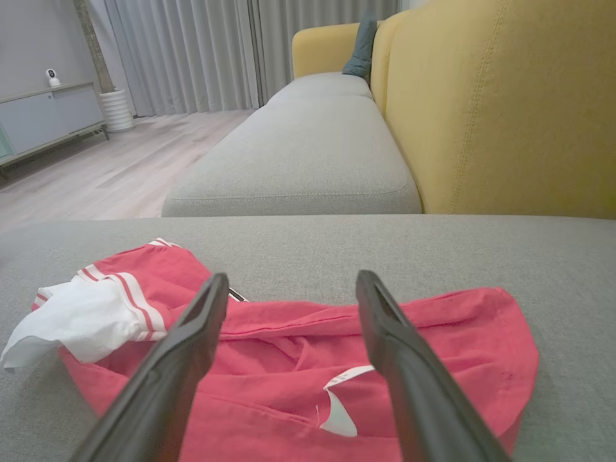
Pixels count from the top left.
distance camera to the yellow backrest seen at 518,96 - 465 millimetres
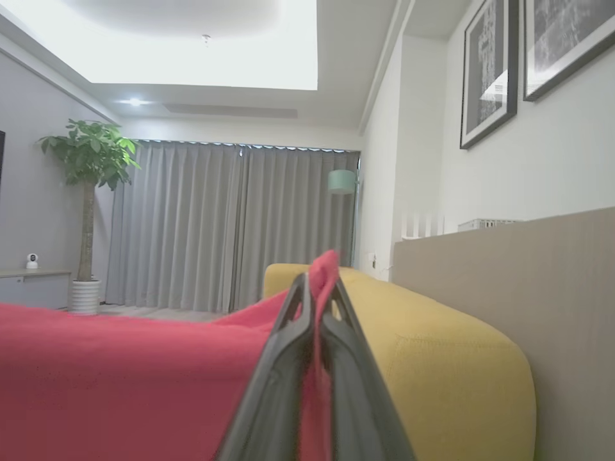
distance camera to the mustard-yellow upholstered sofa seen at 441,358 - 525 millimetres
